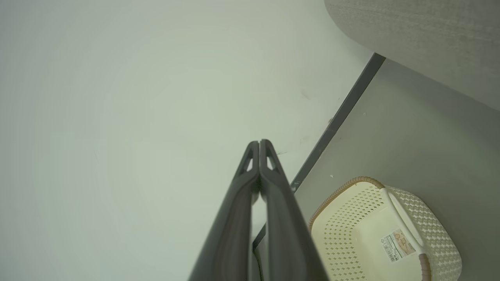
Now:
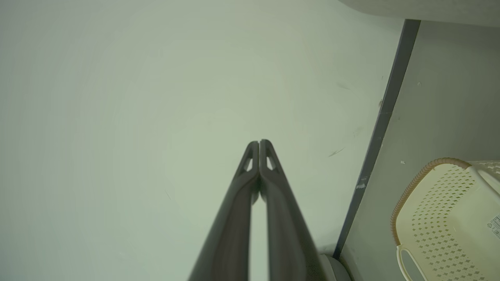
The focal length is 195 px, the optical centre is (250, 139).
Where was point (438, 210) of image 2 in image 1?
[348, 220]
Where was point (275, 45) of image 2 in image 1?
[260, 31]
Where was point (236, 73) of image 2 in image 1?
[212, 43]
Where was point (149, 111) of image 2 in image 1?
[100, 48]
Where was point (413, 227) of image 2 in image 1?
[325, 231]
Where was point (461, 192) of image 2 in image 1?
[369, 209]
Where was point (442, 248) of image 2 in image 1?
[342, 253]
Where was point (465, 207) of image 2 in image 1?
[368, 223]
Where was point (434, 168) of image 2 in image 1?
[356, 183]
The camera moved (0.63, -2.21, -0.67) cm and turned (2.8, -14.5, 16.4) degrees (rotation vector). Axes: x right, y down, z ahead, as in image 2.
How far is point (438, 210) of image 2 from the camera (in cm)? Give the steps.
Same point in image 1: (348, 220)
Lens distortion: too large to triangulate
Depth by eye ≈ 44.7 cm
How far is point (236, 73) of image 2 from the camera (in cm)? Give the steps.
Same point in image 1: (212, 43)
Lens distortion: small
Corrected for the turn = (212, 43) rotated by (-2.8, 14.5, -16.4) degrees = (239, 64)
Parallax in y = 64 - 73 = -9 px, too small to triangulate
Depth by eye ≈ 51.4 cm
